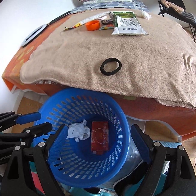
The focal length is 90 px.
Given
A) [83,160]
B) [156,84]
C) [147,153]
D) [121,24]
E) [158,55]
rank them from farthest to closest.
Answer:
1. [83,160]
2. [121,24]
3. [158,55]
4. [156,84]
5. [147,153]

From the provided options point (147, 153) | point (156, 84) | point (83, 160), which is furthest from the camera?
point (83, 160)

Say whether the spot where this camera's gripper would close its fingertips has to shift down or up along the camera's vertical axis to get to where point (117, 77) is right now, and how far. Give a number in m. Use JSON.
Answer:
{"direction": "up", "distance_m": 0.073}

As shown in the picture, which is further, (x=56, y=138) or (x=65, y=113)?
(x=65, y=113)

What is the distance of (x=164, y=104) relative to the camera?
0.124m

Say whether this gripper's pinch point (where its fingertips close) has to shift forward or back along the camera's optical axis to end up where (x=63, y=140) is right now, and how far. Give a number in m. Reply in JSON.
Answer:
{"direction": "back", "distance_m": 0.040}

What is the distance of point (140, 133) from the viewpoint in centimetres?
8.6

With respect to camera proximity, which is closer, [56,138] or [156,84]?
[56,138]

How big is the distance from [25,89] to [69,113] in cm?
39.8

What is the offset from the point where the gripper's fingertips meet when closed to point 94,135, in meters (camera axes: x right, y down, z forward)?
(-0.017, 0.122, 0.246)

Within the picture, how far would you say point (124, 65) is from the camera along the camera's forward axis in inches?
6.18

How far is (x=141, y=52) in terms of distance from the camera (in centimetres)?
16.2

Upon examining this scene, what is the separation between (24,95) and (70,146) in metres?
0.671

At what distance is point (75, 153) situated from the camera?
318mm

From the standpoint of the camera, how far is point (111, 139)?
0.355 metres

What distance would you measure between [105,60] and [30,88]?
0.406 meters

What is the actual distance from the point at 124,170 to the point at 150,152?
14.66 inches

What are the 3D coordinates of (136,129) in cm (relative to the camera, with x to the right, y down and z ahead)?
(4.4, 3.5, 9.5)

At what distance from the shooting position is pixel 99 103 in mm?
254

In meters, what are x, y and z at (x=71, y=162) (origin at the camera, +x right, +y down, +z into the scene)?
(-0.087, 0.212, 0.240)

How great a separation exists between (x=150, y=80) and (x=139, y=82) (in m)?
0.021

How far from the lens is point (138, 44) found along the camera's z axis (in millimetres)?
170

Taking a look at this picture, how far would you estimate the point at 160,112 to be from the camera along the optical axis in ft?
0.606

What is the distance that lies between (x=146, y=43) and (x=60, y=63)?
20.7 centimetres

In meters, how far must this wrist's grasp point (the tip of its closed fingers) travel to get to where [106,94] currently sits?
0.083

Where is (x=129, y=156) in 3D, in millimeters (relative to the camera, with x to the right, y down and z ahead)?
(135, 252, 325)

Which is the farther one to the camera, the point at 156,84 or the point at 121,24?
the point at 121,24
